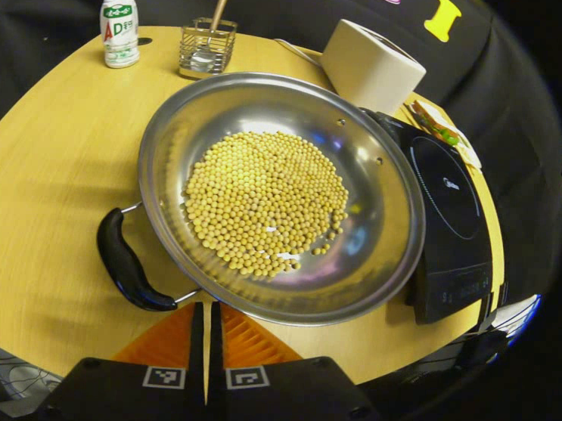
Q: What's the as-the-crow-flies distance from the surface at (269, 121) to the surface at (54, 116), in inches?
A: 11.5 inches.
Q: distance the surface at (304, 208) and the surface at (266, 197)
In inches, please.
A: 1.6 inches.
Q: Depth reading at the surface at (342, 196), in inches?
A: 10.6 inches.
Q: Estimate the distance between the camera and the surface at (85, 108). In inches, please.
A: 8.7 inches.
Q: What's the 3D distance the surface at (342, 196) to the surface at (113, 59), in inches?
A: 16.4 inches.
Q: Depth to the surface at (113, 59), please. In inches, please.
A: 10.0 inches.
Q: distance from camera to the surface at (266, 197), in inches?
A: 9.3 inches.
